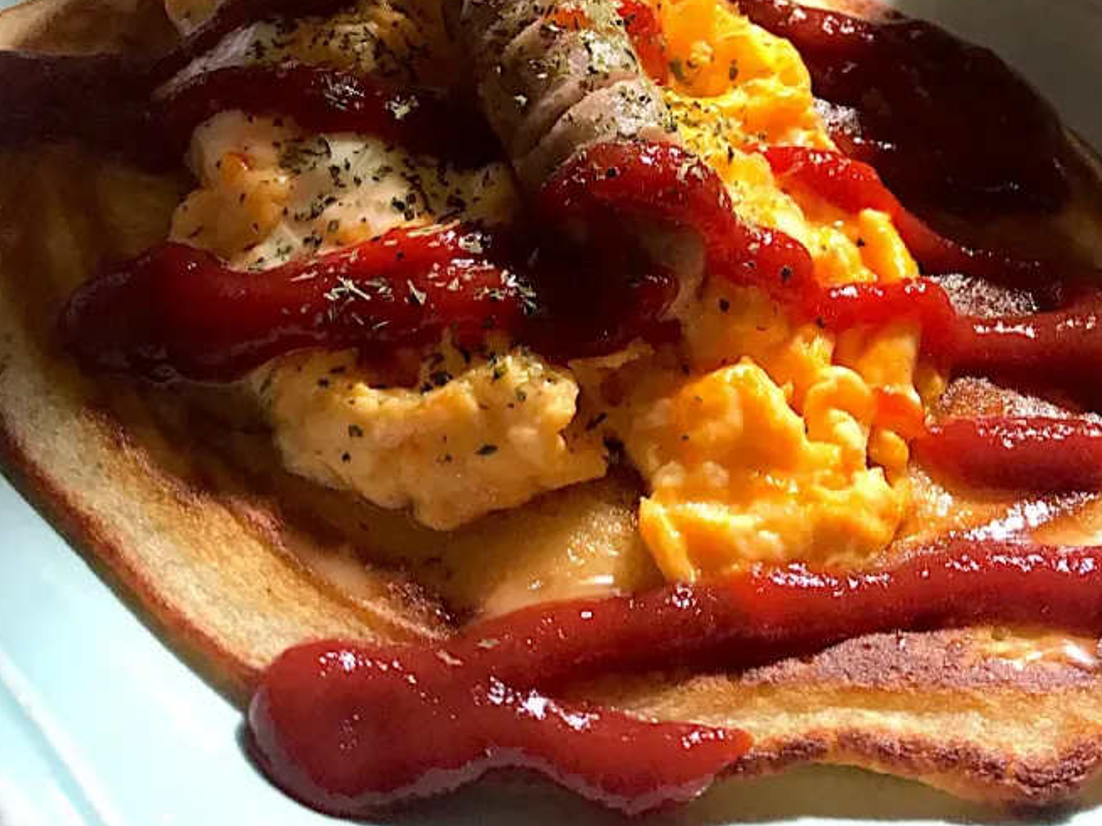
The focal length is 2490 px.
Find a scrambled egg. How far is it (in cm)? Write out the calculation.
Location: (508, 410)
Endpoints: (171, 12), (905, 511)
Span in the image = sqrt((905 - 171)**2 + (511 - 12)**2) = 888 px
Actual span ~ 11.6 cm
Depth = focal length * actual span / span in the image = 2490 * 11.6 / 888 = 32.5 cm
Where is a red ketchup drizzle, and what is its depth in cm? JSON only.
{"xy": [747, 622], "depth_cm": 31.4}
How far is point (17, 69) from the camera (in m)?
0.34
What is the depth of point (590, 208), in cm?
32.2
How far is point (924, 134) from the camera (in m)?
0.38
